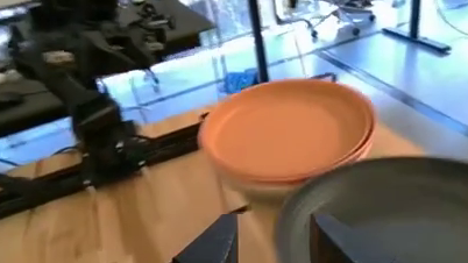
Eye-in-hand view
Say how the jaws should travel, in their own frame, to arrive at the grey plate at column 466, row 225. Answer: 15.8 cm right, 8.5 cm down, 15.0 cm forward.
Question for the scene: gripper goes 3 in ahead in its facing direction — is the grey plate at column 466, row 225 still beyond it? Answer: Yes.
